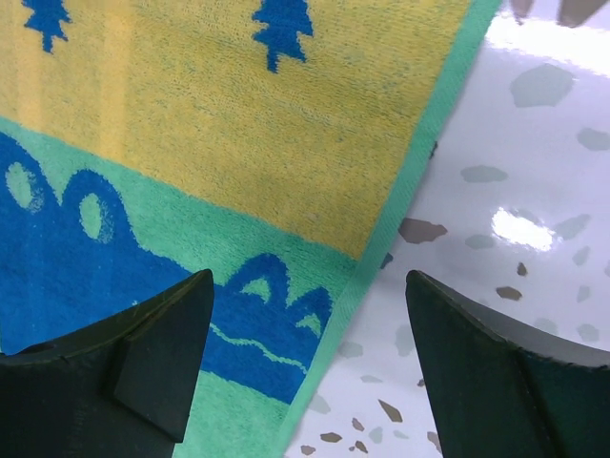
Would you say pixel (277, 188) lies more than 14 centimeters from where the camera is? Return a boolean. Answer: true
